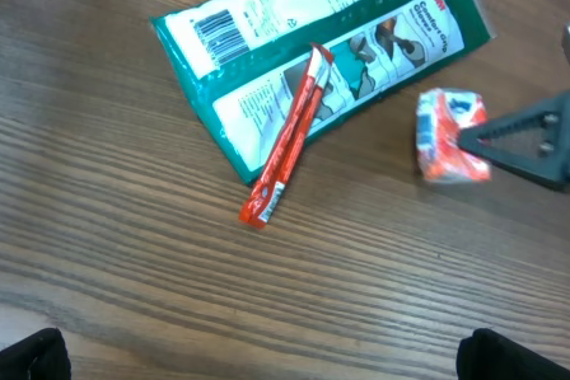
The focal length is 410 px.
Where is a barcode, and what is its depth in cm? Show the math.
Location: (215, 28)
Edges: (210, 17), (233, 59)
Apparent size = √((233 - 210)² + (59 - 17)²) = 48 px
Real size ≈ 3.6 cm
Depth = focal length × real size / apparent size = 410 × 3.6 / 48 = 30.8 cm
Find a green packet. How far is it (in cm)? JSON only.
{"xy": [400, 24], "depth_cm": 35.9}
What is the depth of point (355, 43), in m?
0.34
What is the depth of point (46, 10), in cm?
29.5
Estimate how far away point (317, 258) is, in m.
0.34
